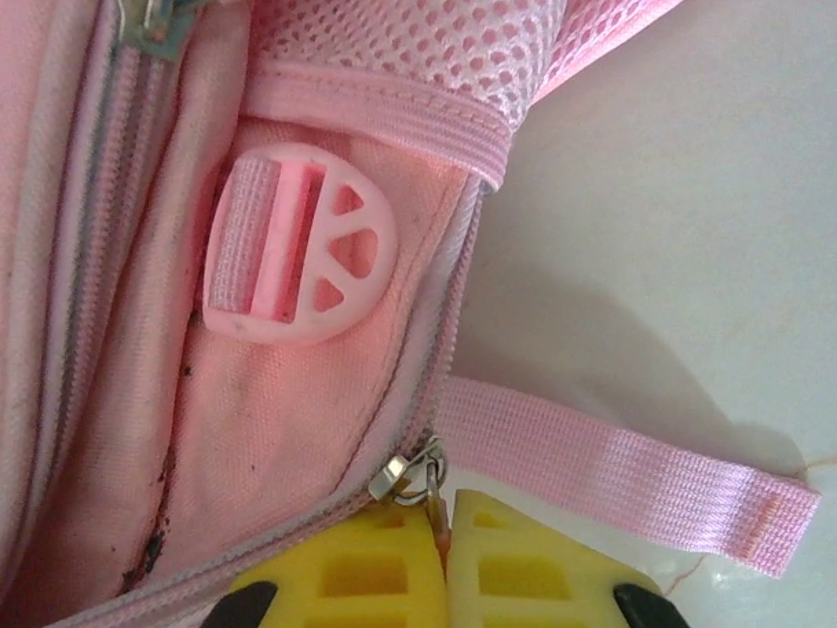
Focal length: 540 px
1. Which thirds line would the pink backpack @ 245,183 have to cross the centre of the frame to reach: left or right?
right
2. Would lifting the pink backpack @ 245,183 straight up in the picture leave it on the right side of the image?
no
